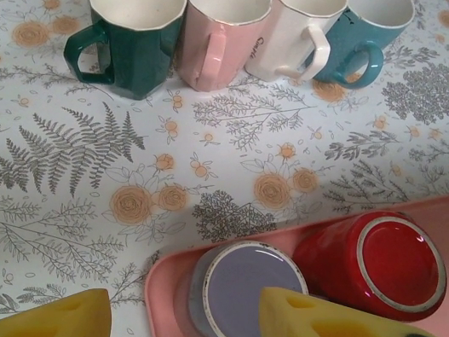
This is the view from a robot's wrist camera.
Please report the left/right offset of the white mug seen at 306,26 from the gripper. right 11.7 centimetres
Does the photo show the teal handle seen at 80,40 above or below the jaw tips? above
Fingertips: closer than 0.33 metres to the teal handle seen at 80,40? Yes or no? yes
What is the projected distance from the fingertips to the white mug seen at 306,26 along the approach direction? about 27.3 centimetres
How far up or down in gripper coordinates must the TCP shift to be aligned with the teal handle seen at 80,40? up 5.8 centimetres
